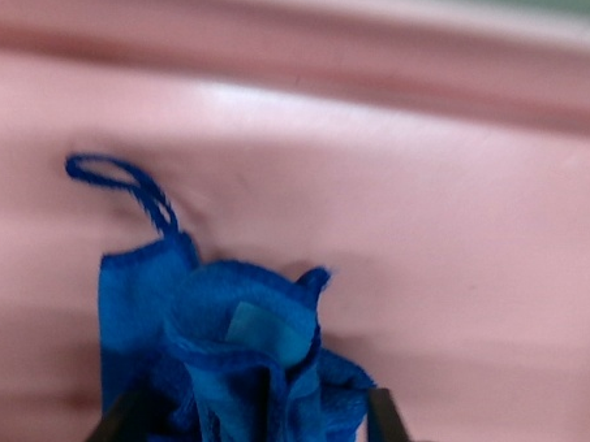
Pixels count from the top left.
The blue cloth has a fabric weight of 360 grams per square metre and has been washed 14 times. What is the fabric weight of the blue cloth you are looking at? The blue cloth has a fabric weight of 360 grams per square metre.
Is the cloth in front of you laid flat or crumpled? Crumpled and bunched up
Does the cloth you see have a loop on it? Yes, a thin loop sticks out from one corner of the cloth.
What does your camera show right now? A bunched-up blue cloth with a hanging loop sits against a smooth pink surface, with dark gripper tips at the bottom edge.
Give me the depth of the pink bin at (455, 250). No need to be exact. The pink bin at (455, 250) appears at a camera distance of 20 centimeters.
